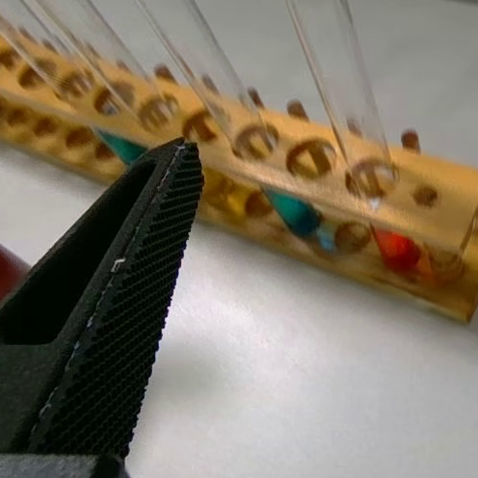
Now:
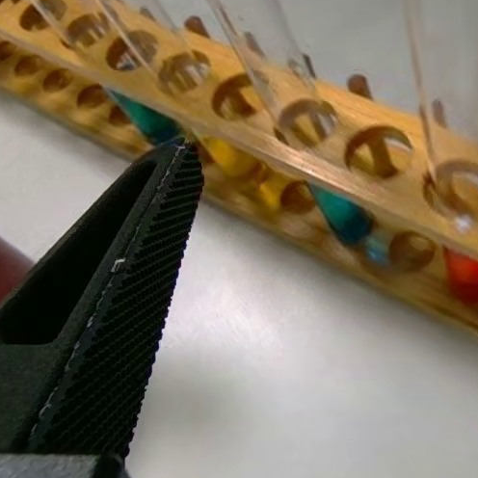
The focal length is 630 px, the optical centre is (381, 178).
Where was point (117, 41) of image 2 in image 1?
[102, 91]
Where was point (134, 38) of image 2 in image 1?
[116, 87]
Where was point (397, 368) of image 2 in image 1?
[348, 330]
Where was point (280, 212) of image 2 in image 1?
[246, 218]
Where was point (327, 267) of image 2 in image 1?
[286, 257]
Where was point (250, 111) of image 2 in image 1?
[212, 136]
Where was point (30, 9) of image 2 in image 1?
[28, 70]
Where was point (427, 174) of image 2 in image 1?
[347, 171]
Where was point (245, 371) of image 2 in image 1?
[227, 347]
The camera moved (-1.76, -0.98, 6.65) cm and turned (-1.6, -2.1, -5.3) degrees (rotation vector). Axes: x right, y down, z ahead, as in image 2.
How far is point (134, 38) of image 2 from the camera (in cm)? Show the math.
In image 1: (116, 87)
Lens distortion: small
With the camera's turn undone = (116, 87) rotated by (1.6, 2.1, 5.3) degrees = (152, 48)
Disparity in x = 152 − 134 = 18 px
Pixels from centre = 152 − 381 = -229 px
Depth = (focal length × move right − pixels from centre × move ahead) / disparity = (630 × (-1.76) − (-229) × 6.65) / 18 = (-1108.8 − (-1522.85)) / 18 = 414.05 / 18 = 23.0 cm
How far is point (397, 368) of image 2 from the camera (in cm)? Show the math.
In image 1: (348, 330)
Lens distortion: small
With the camera's turn undone = (348, 330) rotated by (1.6, 2.1, 5.3) degrees = (358, 309)
Disparity in y = 309 − 368 = -59 px
Pixels from centre = 309 − 178 = 131 px
Depth = (focal length × move down − pixels from centre × move ahead) / disparity = (630 × (-0.98) − 131 × 6.65) / (-59) = (-617.4 − 871.15) / (-59) = -1488.55 / (-59) = 25.2 cm
